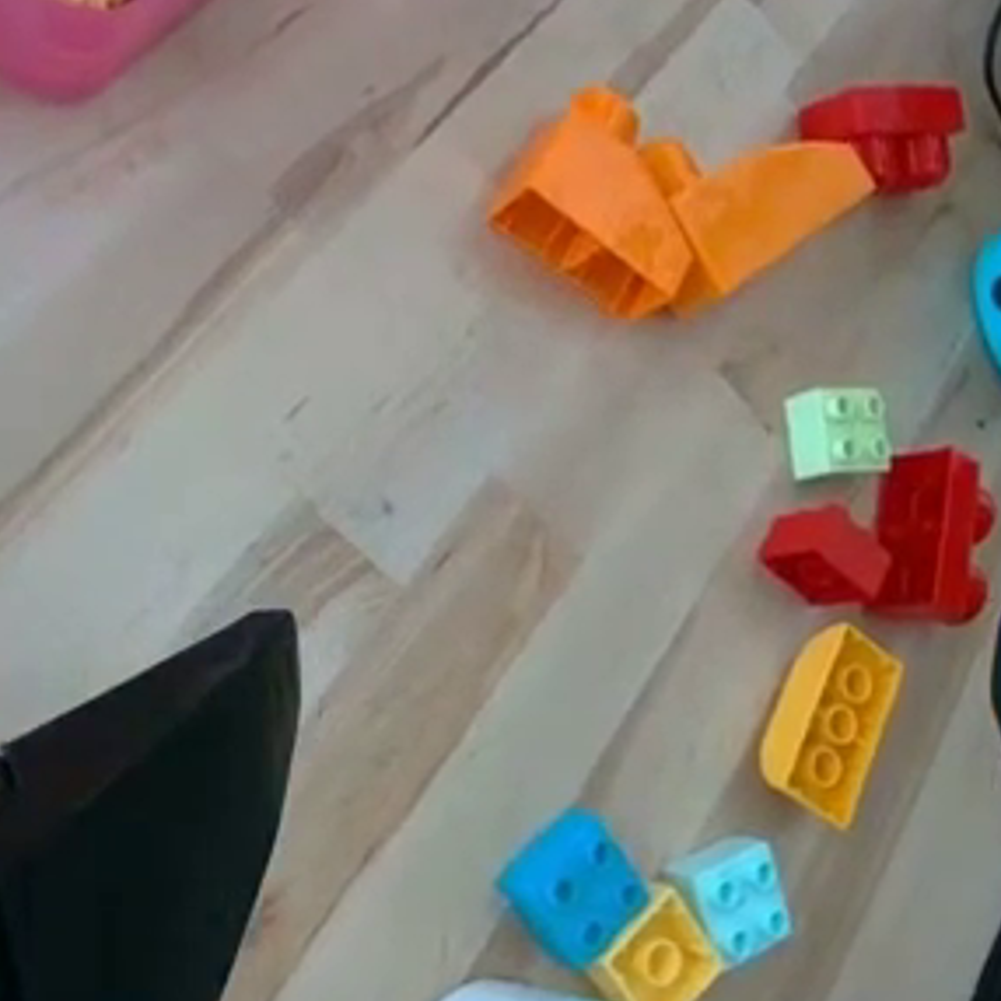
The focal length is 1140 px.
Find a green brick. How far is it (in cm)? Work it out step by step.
Pixel: (834, 414)
Opposite edges: (788, 436), (882, 426)
Apparent span = √((882 - 788)² + (436 - 426)²) = 95 px
True span ≈ 3.6 cm
Distance = focal length · true span / apparent span = 1140 · 3.6 / 95 = 43.2 cm
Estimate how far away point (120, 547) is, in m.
0.308
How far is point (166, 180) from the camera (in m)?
0.331
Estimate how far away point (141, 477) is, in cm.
31.3
